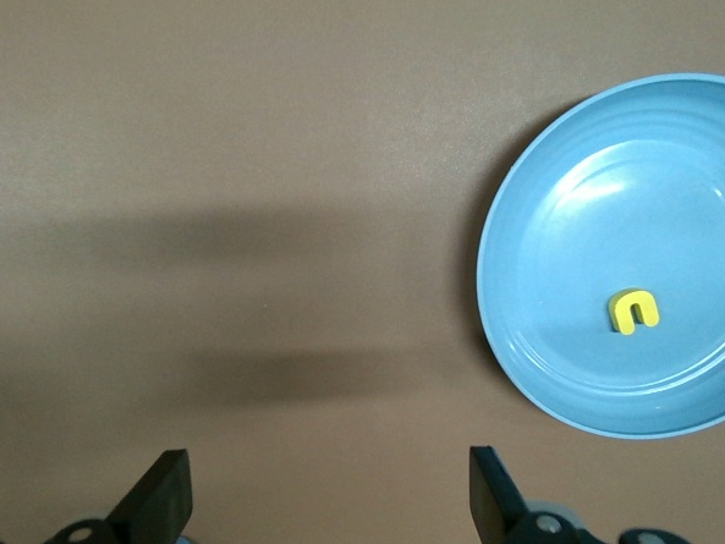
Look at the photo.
From the lens, the point at <407, 472> is about two hundred ninety-eight millimetres away.
The image puts the point at <430, 82> at a depth of two hundred fifty-seven millimetres.
From where the picture was taken, the point at <364, 230> is about two hundred seventy-one millimetres away.
The point at <647, 324> lies at roughly two hundred sixty-nine millimetres from the camera.
In camera coordinates, the point at <427, 410> has a depth of two hundred ninety millimetres.
The point at <635, 81> has a depth from the camera of two hundred thirty-two millimetres.
The point at <511, 495> is at a depth of one hundred sixteen millimetres.
